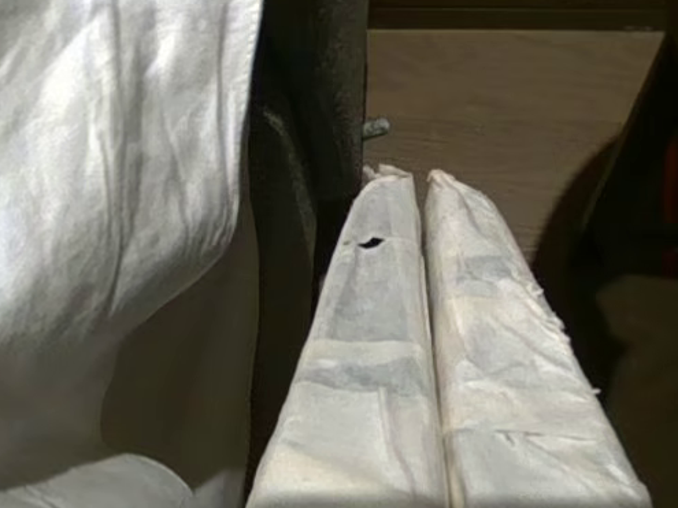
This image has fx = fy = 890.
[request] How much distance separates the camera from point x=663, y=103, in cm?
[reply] I'd estimate 51.3 cm.
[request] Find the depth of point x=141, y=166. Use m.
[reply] It's roughly 0.202 m from the lens.
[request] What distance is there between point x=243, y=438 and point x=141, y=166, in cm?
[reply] Looks like 22.2 cm.
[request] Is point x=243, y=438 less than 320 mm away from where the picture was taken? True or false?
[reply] False.
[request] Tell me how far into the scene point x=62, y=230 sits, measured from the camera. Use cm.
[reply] About 18.0 cm.
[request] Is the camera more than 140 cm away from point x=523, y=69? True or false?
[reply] False.
